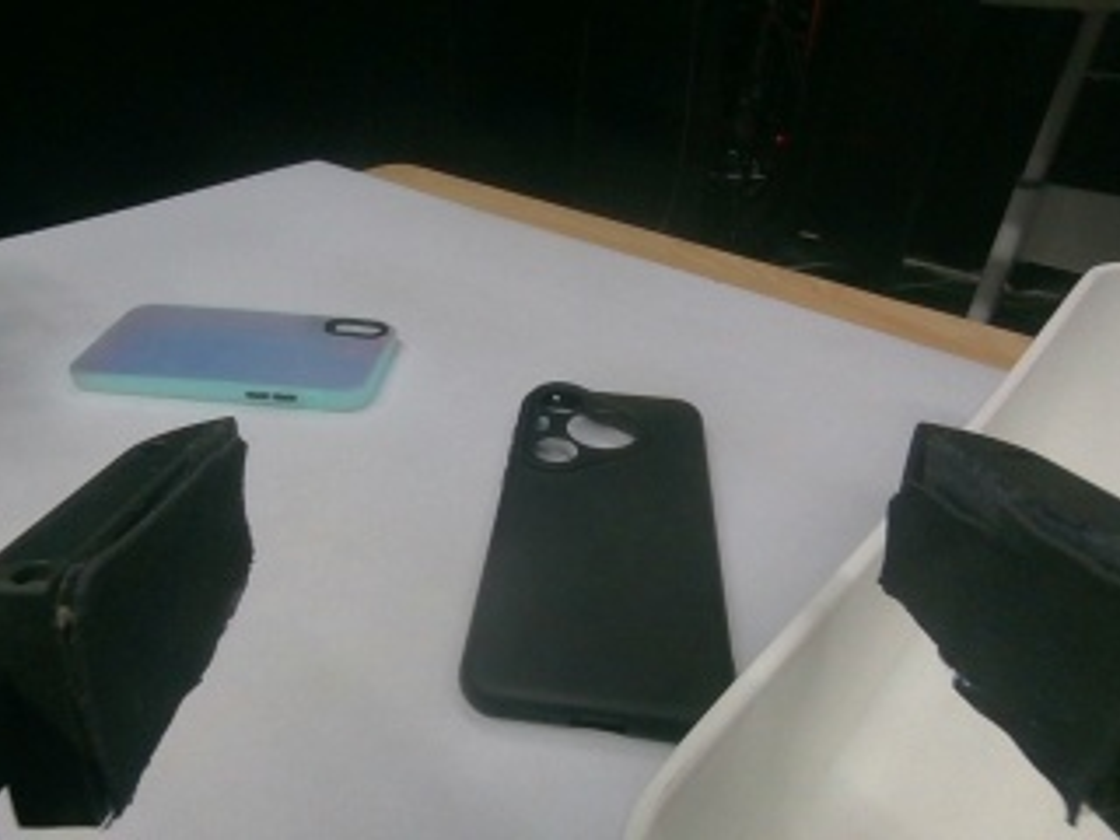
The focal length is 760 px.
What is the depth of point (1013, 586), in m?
0.07
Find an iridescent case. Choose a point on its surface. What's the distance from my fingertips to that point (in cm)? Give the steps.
Where the fingertips would meet: pixel (548, 462), depth ≈ 11.2 cm
Iridescent case: pixel (236, 355), depth ≈ 37.2 cm
Forward = object depth − fingertip depth = 37.2 − 11.2 = 26.0 cm
Right of the fingertips ≈ -13.2 cm
Down from the fingertips ≈ -3.7 cm
Total distance = √(forward² + right² + down²) = √(26.0² + (-13.2)² + (-3.7)²) = 29.4 cm
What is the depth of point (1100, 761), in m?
0.06
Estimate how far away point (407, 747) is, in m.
0.20
